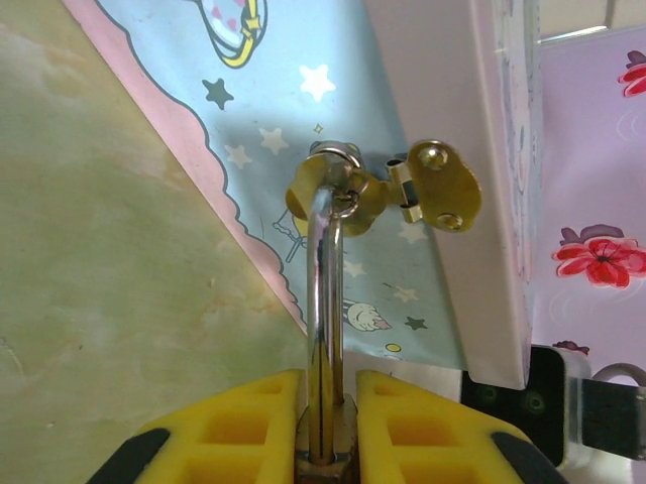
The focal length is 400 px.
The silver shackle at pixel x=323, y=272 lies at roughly 7.1 cm from the camera.
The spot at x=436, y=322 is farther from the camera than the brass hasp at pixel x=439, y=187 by 4.1 cm.
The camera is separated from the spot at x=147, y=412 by 9.3 cm.
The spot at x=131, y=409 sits 8.9 cm from the camera.
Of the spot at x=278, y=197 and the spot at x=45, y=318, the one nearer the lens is the spot at x=45, y=318.
